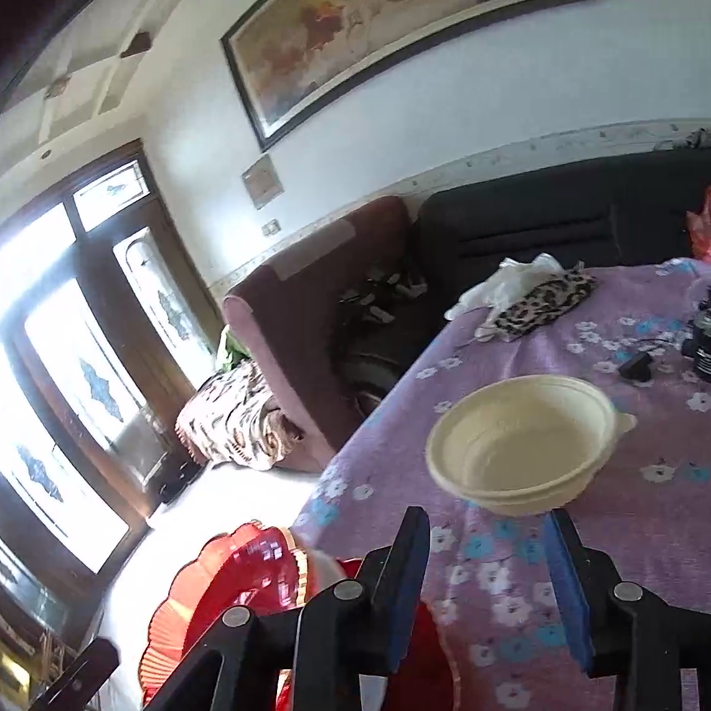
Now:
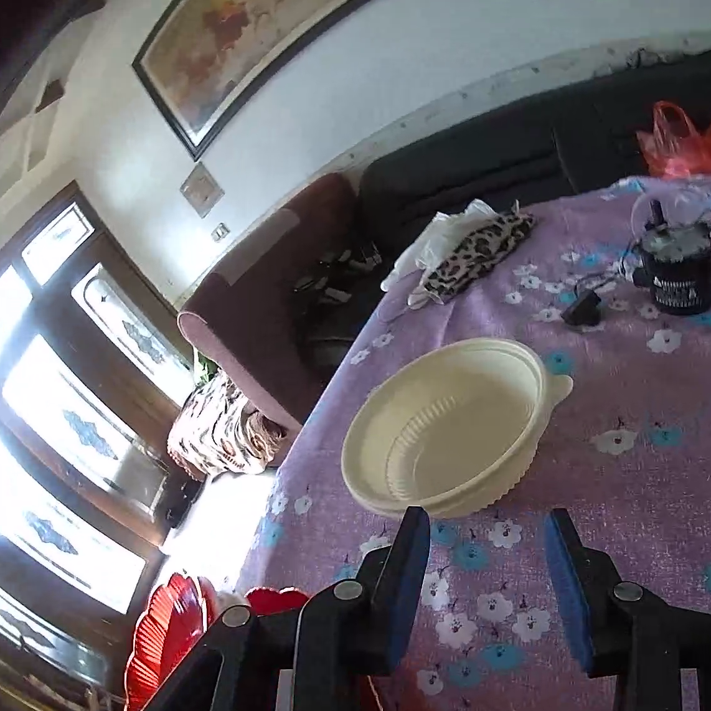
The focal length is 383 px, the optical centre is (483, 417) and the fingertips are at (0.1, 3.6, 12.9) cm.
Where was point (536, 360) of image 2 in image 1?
[606, 400]
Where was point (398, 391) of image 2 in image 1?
[477, 406]
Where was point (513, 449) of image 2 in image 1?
[584, 466]
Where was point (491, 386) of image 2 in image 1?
[562, 415]
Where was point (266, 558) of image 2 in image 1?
[316, 536]
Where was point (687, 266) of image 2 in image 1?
out of view
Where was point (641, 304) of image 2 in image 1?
[684, 370]
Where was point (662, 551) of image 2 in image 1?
[689, 558]
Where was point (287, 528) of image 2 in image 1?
[343, 511]
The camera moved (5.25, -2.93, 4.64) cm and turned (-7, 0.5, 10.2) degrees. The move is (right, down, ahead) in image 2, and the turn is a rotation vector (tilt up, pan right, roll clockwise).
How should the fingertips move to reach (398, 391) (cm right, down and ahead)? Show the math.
Match in image 1: (477, 406)
Lens distortion: small
Without the rotation = (477, 406) rotated by (7, -0.5, -10.2) degrees = (468, 361)
Disparity in x = 468 - 398 = 70 px
Pixels from centre = 468 - 483 = -15 px
Depth = (focal length * move right - pixels from centre * move ahead) / disparity = (383 * 5.25 - (-15) * 4.64) / 70 = (2010.75 - (-69.6)) / 70 = 2080.35 / 70 = 29.7 cm
Right of the camera ~ -6.8 cm
Down from the camera ~ -2.0 cm
Offset = (right, down, depth) - fingertips = (-6.8, -2.0, 29.7) - (0.1, 3.6, 12.9) = (-6.9, -5.6, 16.8) cm
Between the fingers? no
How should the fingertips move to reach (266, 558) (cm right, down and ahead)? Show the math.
Match in image 1: (316, 536)
Lens distortion: too large to triangulate
Estimated depth ~ 28.2 cm
Right of the camera ~ -19.2 cm
Down from the camera ~ 12.5 cm
Offset = (right, down, depth) - fingertips = (-19.2, 12.5, 28.2) - (0.1, 3.6, 12.9) = (-19.3, 8.9, 15.3) cm
Between the fingers? no
